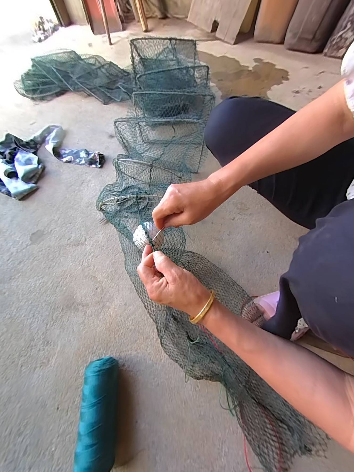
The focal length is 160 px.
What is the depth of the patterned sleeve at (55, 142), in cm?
65.8
